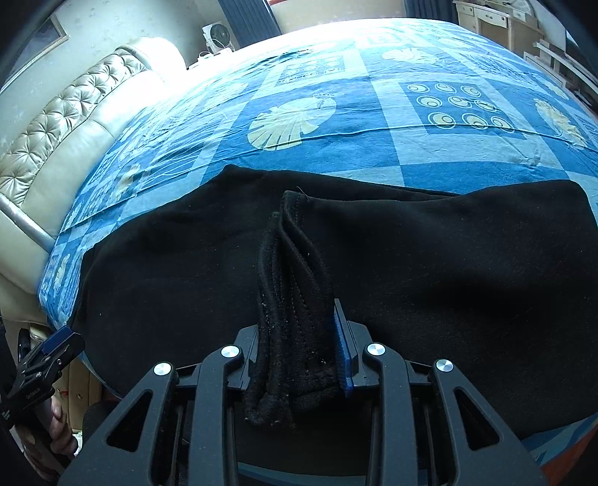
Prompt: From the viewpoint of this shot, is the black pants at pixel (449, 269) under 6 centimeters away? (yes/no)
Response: no

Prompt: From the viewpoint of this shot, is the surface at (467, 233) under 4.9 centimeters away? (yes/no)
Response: no

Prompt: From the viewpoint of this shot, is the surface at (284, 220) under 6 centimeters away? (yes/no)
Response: no

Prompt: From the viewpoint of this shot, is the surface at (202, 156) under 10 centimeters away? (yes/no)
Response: no

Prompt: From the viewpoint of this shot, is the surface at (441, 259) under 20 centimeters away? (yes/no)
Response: yes

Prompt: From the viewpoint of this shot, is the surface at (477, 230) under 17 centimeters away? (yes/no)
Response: yes

